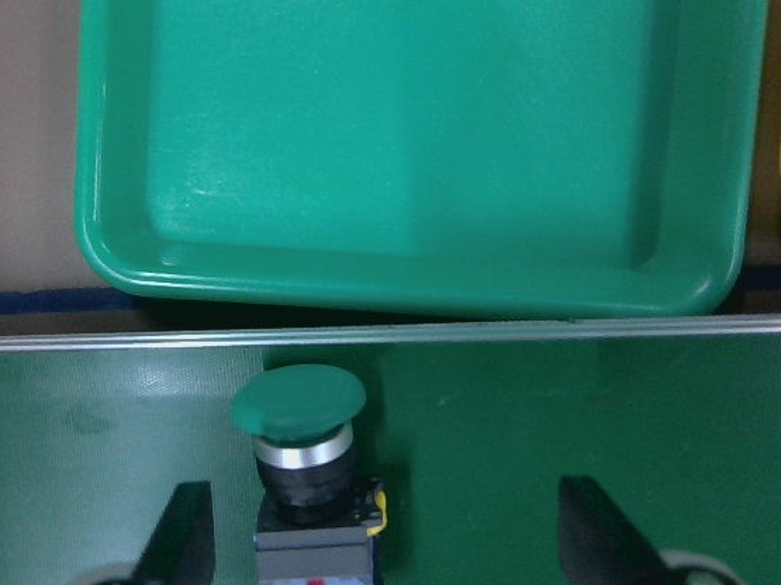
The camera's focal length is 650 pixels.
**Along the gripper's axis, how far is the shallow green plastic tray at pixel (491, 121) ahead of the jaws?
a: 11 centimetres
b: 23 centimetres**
a: 11 centimetres

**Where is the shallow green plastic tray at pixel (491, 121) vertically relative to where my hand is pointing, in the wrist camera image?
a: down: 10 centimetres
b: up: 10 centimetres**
b: up: 10 centimetres

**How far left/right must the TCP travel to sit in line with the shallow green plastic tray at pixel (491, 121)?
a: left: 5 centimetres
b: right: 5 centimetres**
b: right: 5 centimetres

